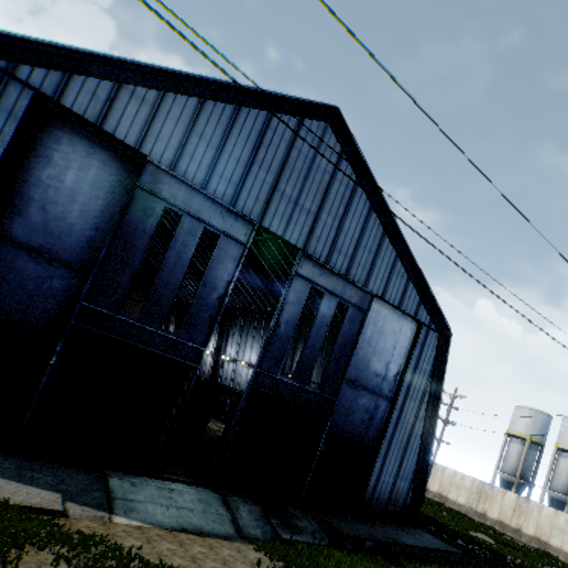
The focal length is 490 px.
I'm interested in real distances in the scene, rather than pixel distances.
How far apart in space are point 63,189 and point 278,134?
8386 millimetres

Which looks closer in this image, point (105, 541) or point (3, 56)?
point (105, 541)

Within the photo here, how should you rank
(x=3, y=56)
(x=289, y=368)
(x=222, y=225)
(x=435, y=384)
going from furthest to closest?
(x=289, y=368) > (x=435, y=384) > (x=222, y=225) > (x=3, y=56)

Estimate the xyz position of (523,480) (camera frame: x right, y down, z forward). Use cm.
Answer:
(2479, 2031, 4521)

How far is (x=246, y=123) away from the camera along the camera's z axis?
20.4 meters

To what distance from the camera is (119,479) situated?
54.6 ft

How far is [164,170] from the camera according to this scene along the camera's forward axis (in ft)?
61.2

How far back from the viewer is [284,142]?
21260 millimetres

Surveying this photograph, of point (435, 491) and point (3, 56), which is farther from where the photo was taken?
point (435, 491)

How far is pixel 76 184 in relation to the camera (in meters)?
17.9

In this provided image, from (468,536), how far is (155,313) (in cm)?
2638

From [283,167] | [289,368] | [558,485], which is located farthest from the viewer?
[558,485]

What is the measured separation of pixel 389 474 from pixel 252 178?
16.2m

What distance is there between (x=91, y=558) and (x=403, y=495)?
18.1m

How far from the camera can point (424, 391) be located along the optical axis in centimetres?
2559

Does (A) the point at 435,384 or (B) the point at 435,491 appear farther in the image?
(B) the point at 435,491

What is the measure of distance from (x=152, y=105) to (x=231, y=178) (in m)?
3.55

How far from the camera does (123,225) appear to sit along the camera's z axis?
17.9 metres

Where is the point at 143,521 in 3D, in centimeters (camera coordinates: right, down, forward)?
(-424, 740, 1506)

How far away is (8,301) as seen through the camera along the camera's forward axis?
1685 centimetres

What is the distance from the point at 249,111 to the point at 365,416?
48.1 feet

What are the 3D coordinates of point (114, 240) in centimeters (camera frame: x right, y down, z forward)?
(-552, -133, 1778)

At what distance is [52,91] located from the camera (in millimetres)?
17160
